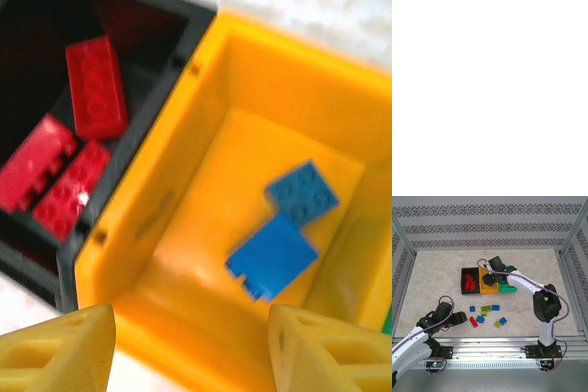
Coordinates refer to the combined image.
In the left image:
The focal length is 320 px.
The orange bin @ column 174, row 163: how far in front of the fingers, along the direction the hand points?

Approximately 8.9 centimeters.

